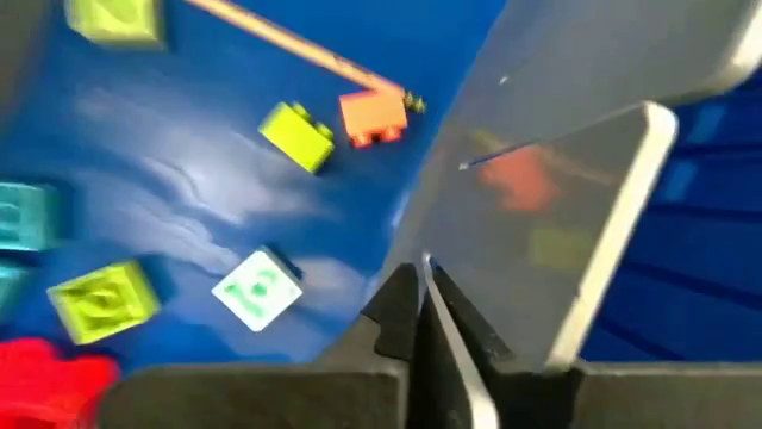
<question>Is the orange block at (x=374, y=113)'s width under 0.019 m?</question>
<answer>no</answer>
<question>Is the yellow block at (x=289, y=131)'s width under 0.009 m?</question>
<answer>no</answer>
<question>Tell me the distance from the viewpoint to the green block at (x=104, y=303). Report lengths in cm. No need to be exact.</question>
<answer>21 cm</answer>
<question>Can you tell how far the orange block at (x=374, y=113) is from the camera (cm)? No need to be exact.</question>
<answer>21 cm</answer>
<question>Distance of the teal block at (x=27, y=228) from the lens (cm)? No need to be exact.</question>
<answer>20 cm</answer>
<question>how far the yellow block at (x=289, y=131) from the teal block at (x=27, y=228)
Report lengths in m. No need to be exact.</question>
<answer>0.14 m</answer>
